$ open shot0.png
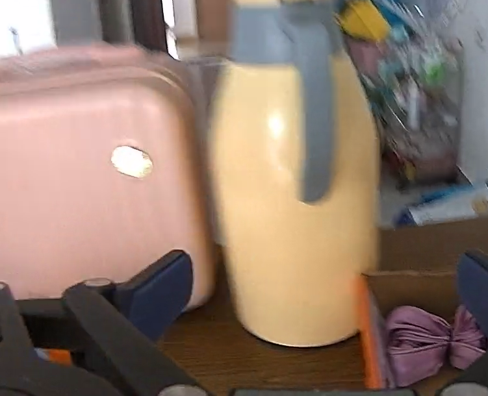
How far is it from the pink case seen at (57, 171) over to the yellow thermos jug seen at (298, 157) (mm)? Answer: About 201 millimetres
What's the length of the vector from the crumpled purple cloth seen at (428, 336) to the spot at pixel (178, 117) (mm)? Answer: About 263 millimetres
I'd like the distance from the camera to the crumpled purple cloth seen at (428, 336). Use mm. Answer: About 354 millimetres
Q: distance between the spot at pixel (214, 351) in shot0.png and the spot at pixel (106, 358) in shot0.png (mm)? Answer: About 368 millimetres
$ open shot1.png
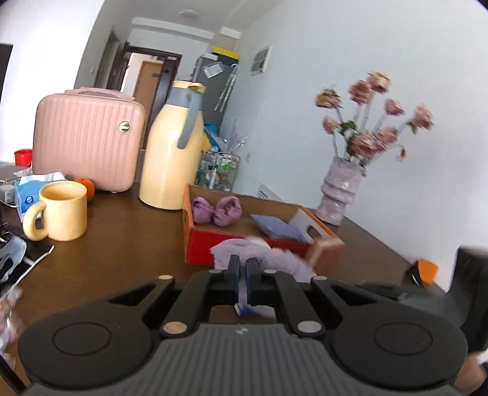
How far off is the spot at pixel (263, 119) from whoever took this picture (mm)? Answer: About 1915 millimetres
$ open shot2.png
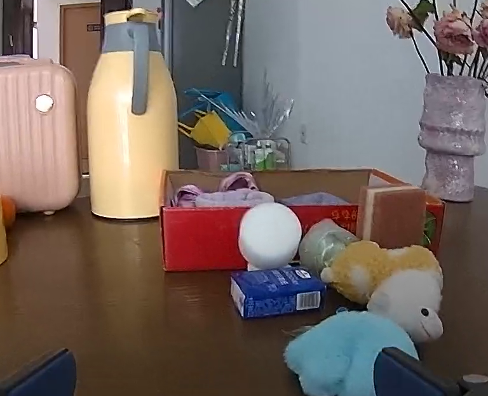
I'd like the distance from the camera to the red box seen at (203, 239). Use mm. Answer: About 480 millimetres
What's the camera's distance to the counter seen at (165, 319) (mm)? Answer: About 388 millimetres
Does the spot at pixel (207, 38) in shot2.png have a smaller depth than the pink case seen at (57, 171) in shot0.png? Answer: No
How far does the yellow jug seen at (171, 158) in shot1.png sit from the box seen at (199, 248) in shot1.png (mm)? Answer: About 234 millimetres
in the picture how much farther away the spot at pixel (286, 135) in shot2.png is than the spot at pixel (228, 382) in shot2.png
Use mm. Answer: About 2154 millimetres
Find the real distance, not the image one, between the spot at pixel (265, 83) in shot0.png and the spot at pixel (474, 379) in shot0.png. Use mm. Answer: About 278 millimetres
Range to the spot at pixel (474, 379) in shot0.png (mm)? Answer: About 64 millimetres
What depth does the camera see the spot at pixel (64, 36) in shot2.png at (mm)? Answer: About 4747 millimetres
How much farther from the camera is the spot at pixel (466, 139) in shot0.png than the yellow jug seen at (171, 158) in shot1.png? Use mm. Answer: 1376 millimetres
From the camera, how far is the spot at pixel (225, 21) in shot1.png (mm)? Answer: About 2822 millimetres
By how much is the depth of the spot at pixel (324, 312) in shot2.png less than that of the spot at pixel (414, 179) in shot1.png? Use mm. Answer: 285 millimetres
